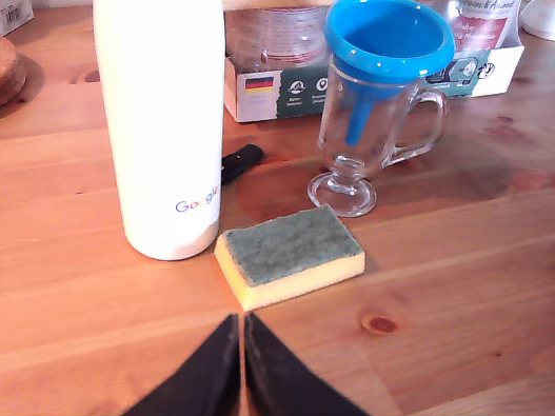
Viewed upside down, would the white bottle located at x=160, y=104 look higher in the photo than the sponge? no
In Hebrew reading order, which of the sponge or the white bottle located at x=160, y=104 would be read last? the white bottle
Scanning the image right to left, which of the white bottle located at x=160, y=104 or the sponge would the arm reach last? the white bottle
If the items were numbered upward starting from the bottom of the picture, which of the sponge or the white bottle located at x=160, y=104 gets the smaller number? the sponge
